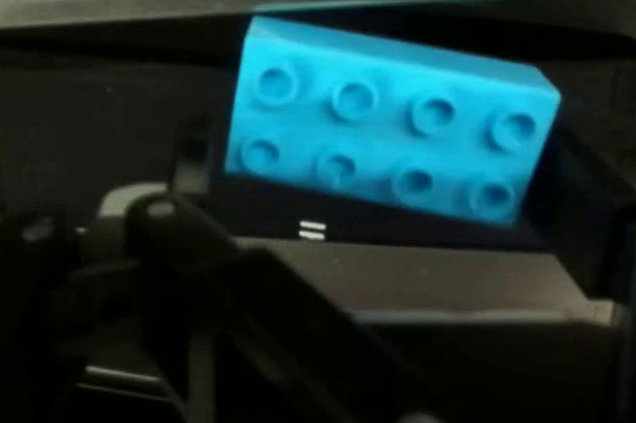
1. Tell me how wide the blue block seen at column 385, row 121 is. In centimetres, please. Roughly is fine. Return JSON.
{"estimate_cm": 3}
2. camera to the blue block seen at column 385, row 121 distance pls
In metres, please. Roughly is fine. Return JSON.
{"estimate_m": 0.15}
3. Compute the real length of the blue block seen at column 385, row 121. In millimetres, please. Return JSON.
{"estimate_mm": 65}
